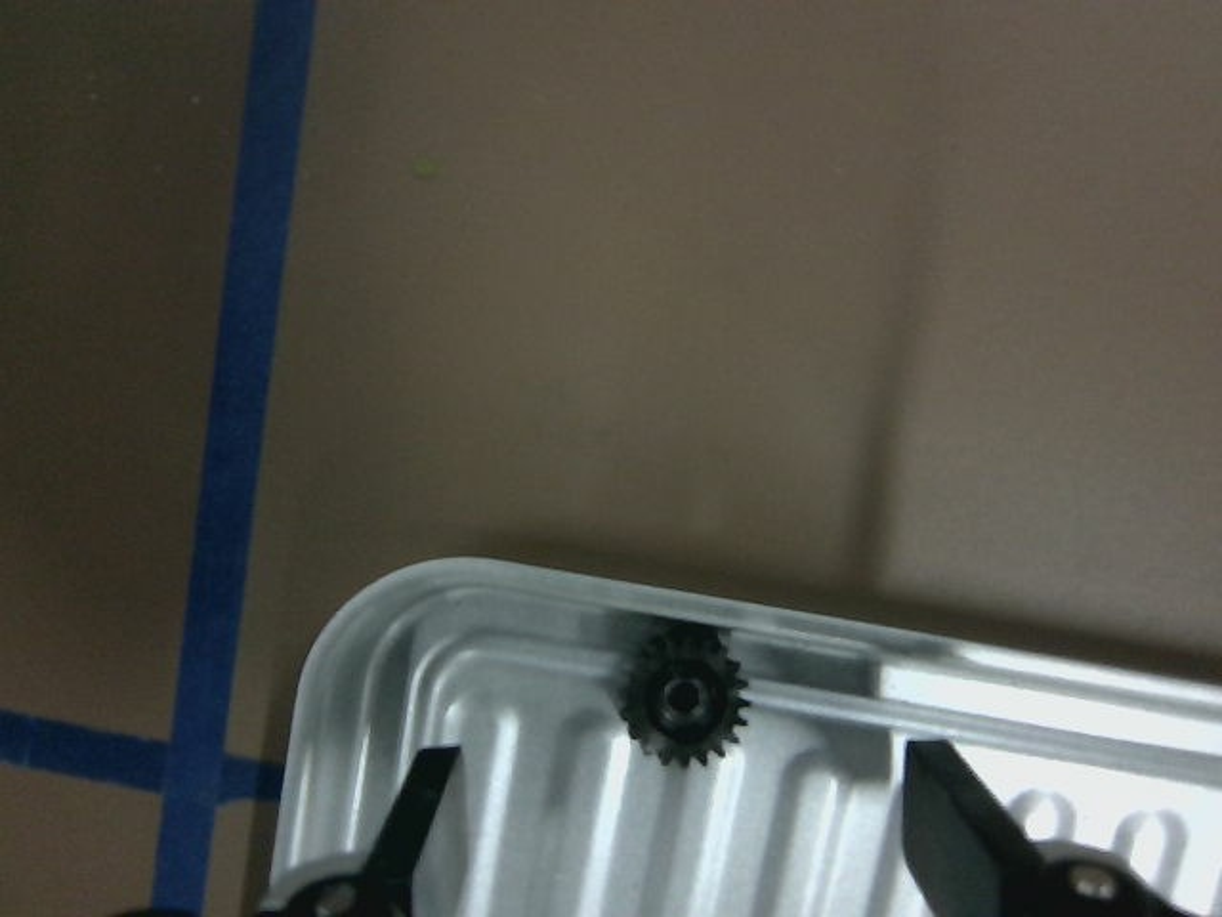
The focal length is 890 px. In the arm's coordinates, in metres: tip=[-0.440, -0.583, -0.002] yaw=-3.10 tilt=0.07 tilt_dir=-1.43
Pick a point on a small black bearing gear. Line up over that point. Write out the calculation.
Small black bearing gear: at (680, 711)
Spot straight below the gripper: (680, 778)
Offset right in the image ≈ 0.000 m
Offset up in the image ≈ 0.016 m
Image right, in the arm's axes = (cos(yaw), sin(yaw)) = (cos(-3.10), sin(-3.10)) = (-0.999, -0.042)
Image up, in the arm's axes = (-sin(yaw), cos(yaw)) = (0.042, -0.999)
Move = offset right × image right + offset up × image up = 0.000 × (-0.999, -0.042) + 0.016 × (0.042, -0.999) = (0.001, -0.016) m
New position = tip + move = (-0.440, -0.583) + (0.001, -0.016) = (-0.439, -0.599) m
Distance to move = √(0.001² + (-0.016)²) = 0.016 m
Lined up before the move (within 0.02 m)? 0.016 < 0.02, so yes
